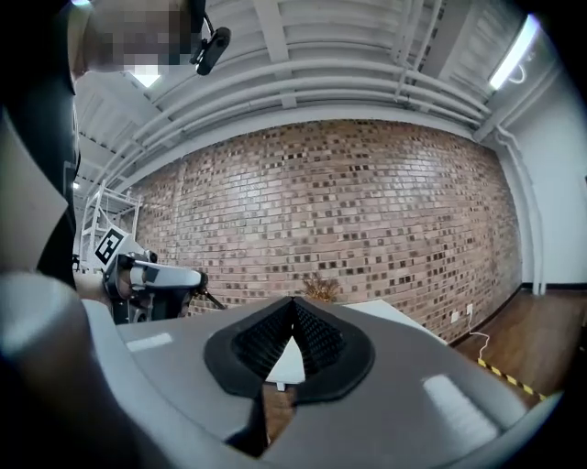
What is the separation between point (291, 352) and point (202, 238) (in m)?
1.095

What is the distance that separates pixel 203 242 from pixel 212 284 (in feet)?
1.209

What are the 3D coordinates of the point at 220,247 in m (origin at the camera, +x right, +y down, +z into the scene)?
(-0.594, 0.140, 1.046)

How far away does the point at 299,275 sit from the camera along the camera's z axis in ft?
3.066

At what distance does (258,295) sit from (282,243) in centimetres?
42.6

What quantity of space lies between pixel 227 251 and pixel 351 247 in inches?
37.04

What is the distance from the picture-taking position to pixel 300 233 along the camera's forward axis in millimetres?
982

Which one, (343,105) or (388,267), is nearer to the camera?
(388,267)

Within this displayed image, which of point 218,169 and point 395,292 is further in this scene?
point 218,169

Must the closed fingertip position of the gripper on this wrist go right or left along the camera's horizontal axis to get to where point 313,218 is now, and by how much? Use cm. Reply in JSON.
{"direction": "right", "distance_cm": 14.7}

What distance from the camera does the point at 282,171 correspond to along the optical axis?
3.561 feet

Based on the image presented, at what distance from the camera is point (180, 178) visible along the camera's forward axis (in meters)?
1.261

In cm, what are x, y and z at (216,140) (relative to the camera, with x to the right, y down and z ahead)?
(-85.2, -100.0, 126.5)

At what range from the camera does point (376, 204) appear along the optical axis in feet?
3.089

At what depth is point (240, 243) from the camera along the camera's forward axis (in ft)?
3.376

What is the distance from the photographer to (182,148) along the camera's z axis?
1.349 m

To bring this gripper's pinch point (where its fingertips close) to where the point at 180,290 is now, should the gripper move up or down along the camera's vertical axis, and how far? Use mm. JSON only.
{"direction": "down", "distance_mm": 28}

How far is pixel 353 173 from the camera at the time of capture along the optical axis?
1005 millimetres

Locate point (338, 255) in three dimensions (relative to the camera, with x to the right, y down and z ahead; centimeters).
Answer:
(31.1, 16.9, 92.2)

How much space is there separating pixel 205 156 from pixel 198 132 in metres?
0.547

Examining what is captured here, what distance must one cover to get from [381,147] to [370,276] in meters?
1.110

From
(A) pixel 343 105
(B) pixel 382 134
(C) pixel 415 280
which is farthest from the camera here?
(A) pixel 343 105

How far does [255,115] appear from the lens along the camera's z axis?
1253 millimetres

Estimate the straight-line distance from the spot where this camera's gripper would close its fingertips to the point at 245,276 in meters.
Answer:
0.988

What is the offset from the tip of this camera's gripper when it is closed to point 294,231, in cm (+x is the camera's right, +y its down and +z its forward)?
(1.5, -4.8, 88.3)

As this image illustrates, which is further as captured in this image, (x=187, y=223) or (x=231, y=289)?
(x=187, y=223)

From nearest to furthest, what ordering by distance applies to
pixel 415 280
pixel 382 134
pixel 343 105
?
pixel 415 280, pixel 382 134, pixel 343 105
